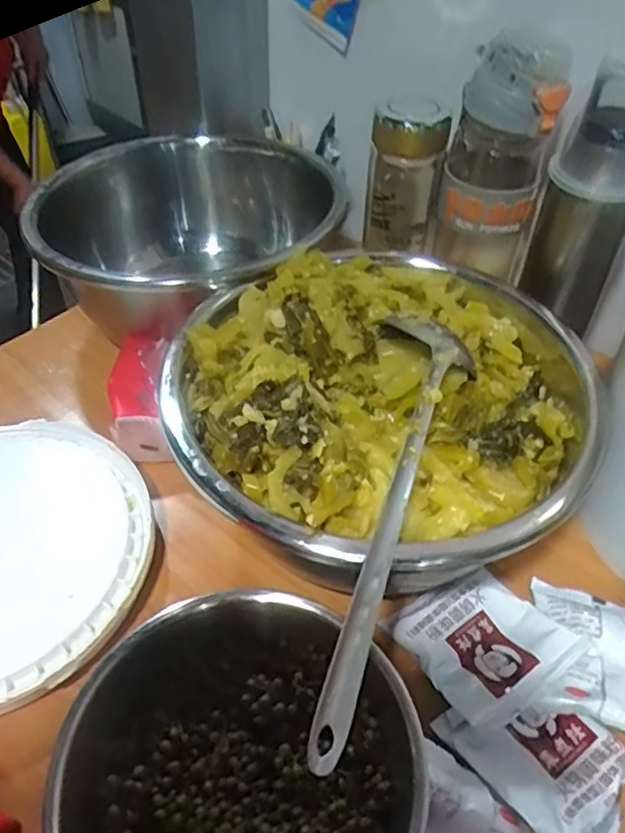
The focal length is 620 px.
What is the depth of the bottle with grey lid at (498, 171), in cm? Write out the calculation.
Edge pixels: (531, 29), (467, 267)
True span: about 20.1 cm
Span in the image = sqrt((531 - 467)^2 + (267 - 29)^2) = 246 px
Depth = focal length * true span / span in the image = 620 * 20.1 / 246 = 50.7 cm
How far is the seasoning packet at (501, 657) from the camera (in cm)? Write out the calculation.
Edge pixels: (425, 595), (534, 704)
True span: about 9.0 cm
Span in the image = sqrt((534 - 425)^2 + (704 - 595)^2) = 154 px
Depth = focal length * true span / span in the image = 620 * 9.0 / 154 = 36.2 cm
